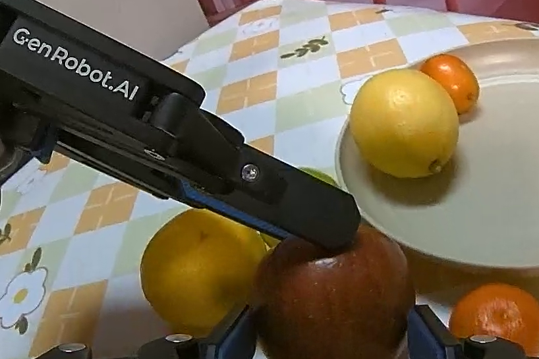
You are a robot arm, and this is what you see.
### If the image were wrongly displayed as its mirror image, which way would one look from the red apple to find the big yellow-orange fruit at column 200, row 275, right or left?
Right

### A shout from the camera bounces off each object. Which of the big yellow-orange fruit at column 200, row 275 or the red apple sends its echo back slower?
The big yellow-orange fruit

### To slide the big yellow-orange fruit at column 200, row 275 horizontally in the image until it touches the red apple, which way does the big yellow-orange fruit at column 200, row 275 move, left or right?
Right

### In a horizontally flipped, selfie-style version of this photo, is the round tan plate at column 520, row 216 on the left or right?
Left

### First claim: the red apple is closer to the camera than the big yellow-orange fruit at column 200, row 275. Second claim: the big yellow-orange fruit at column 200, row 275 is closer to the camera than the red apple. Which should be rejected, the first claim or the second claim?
The second claim

